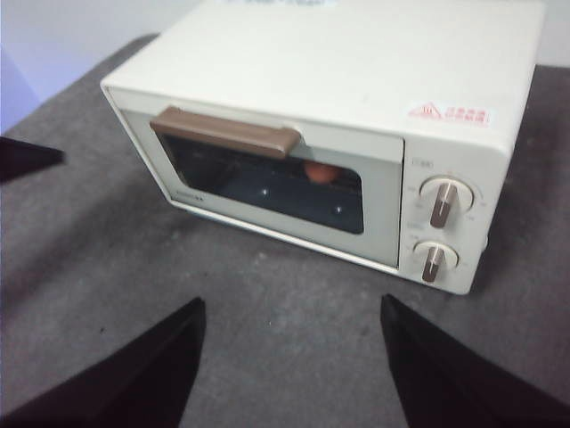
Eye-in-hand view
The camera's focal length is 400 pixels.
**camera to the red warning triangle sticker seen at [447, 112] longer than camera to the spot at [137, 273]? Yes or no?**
No

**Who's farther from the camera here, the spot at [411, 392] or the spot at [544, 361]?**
The spot at [544, 361]

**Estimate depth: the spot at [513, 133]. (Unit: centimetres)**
25.1 centimeters

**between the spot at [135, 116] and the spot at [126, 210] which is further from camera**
The spot at [126, 210]

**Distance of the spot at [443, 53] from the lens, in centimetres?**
32.0 centimeters

